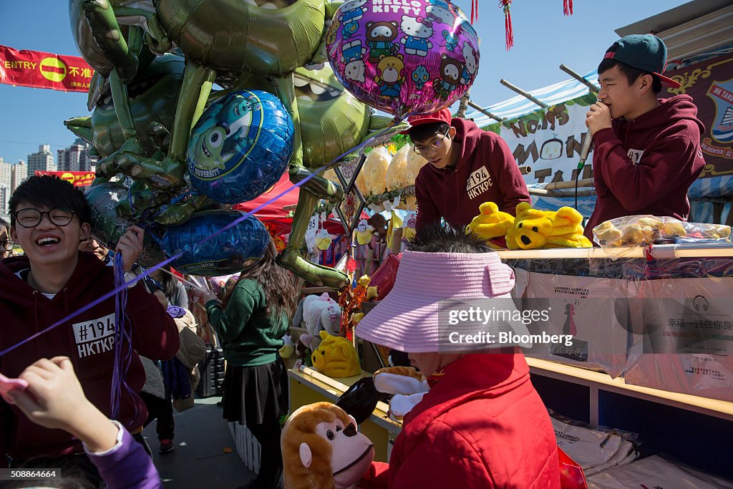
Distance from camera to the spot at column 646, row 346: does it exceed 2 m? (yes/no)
no
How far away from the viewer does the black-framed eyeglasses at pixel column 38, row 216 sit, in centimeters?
roughly 151 cm
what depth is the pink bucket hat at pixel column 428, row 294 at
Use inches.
roughly 45 in
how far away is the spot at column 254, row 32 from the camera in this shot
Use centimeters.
roughly 179 cm
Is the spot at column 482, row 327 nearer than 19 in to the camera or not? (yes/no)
no
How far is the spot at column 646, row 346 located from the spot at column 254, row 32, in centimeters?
roughly 146 cm
